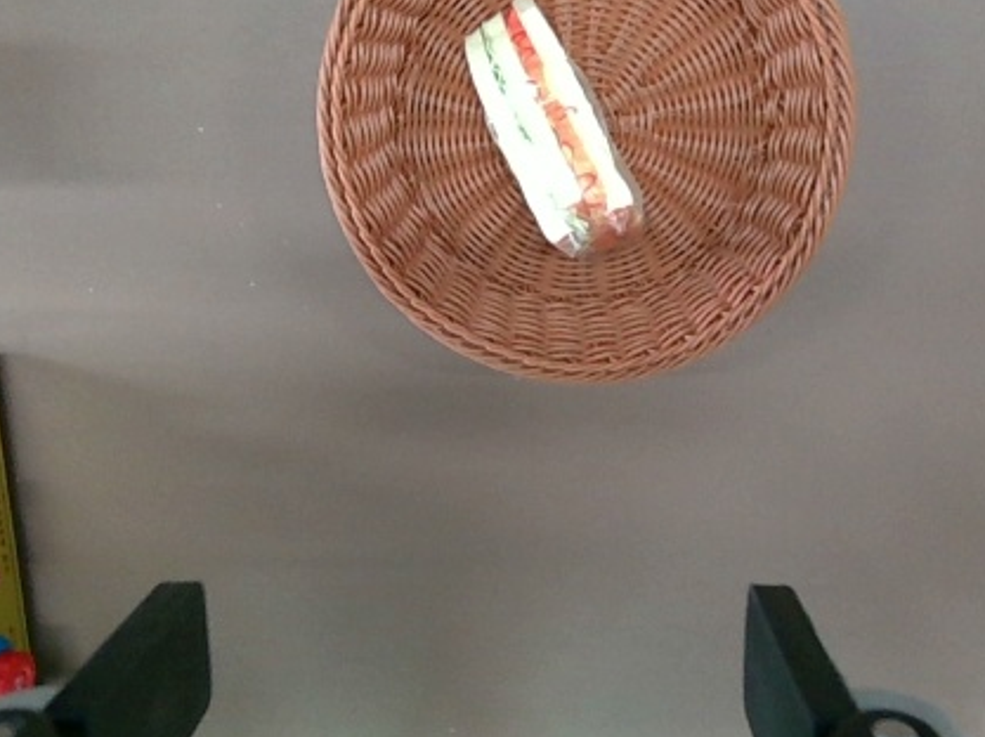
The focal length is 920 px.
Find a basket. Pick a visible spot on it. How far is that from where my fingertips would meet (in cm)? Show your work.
Where the fingertips would meet: at (484, 598), depth ~ 16.3 cm
Basket: at (735, 270), depth ~ 54.2 cm
Forward = object depth - fingertip depth = 54.2 - 16.3 = 37.9 cm
Right of the fingertips ~ 12.1 cm
Down from the fingertips ~ -7.3 cm
Distance = sqrt(forward**2 + right**2 + down**2) = sqrt(37.9**2 + 12.1**2 + (-7.3)**2) = 40.4 cm
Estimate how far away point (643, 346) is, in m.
0.545
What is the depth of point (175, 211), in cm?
57.2
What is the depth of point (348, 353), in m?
0.596
